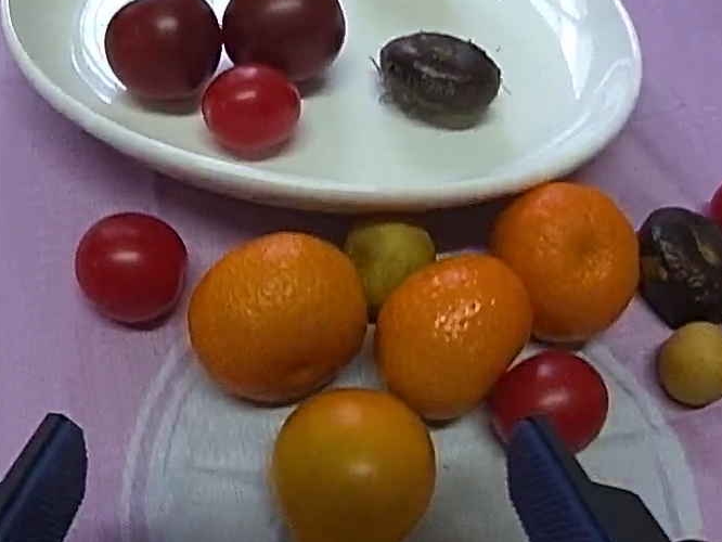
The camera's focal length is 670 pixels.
<question>will need to grip the red tomato at (x=132, y=257), how wide is it
(in m)</question>
<answer>~0.030 metres.</answer>
